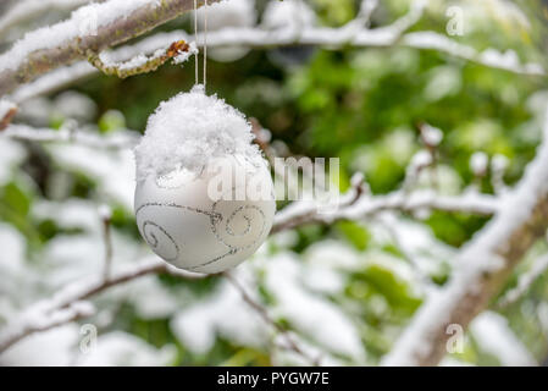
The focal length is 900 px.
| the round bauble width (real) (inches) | 2.7 |
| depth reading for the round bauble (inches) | 17.3 |
